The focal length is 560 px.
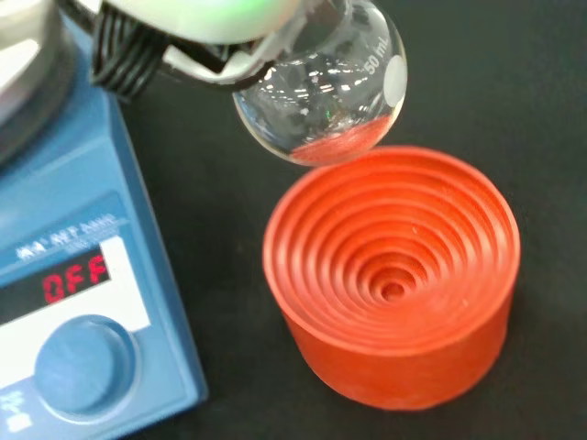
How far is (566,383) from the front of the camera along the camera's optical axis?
0.725ft

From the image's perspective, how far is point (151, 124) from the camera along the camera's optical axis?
347mm

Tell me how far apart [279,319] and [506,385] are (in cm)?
9.9

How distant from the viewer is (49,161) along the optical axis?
257mm

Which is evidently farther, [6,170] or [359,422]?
[6,170]

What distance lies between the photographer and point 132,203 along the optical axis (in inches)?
9.37

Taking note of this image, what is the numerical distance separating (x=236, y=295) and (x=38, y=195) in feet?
0.32

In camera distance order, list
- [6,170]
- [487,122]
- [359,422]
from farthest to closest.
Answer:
[487,122], [6,170], [359,422]

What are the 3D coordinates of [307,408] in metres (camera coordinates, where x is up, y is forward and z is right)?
(-0.078, 0.232, 0.005)

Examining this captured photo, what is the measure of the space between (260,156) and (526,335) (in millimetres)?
166

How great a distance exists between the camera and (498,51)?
1.085ft

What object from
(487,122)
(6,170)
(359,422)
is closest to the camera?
(359,422)

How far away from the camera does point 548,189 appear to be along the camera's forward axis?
0.27 meters

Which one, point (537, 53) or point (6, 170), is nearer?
point (6, 170)

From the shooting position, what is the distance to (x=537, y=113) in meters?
0.30

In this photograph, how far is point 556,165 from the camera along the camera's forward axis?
0.917ft

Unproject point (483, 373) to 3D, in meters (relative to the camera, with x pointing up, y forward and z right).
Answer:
(-0.061, 0.224, 0.074)

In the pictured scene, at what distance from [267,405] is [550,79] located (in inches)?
9.09

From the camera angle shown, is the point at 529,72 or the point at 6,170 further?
the point at 529,72

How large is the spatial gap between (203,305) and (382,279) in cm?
8.9

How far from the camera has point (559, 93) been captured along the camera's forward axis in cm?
30.5

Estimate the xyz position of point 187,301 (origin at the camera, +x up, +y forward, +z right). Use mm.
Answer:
(-39, 270, -52)

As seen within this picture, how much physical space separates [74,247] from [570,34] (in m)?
0.29
